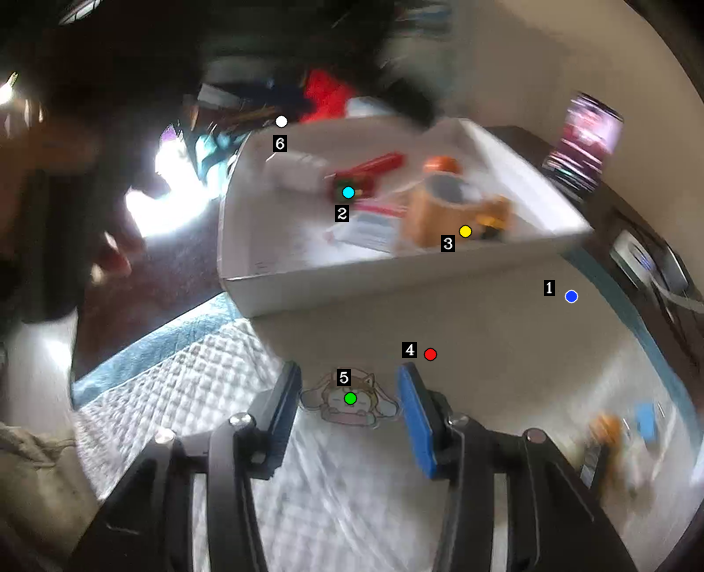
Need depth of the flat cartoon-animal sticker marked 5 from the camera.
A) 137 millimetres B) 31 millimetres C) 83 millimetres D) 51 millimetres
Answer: A
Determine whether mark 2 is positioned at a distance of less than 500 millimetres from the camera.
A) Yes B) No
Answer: A
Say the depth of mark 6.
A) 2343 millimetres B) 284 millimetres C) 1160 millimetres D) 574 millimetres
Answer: C
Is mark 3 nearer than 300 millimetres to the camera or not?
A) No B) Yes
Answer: B
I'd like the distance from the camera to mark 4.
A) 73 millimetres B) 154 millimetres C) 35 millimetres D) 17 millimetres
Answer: B
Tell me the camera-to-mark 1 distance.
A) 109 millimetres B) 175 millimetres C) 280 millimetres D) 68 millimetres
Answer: B
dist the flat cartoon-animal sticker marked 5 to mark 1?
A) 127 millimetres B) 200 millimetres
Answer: B
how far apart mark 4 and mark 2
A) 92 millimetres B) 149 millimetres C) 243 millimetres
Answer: B
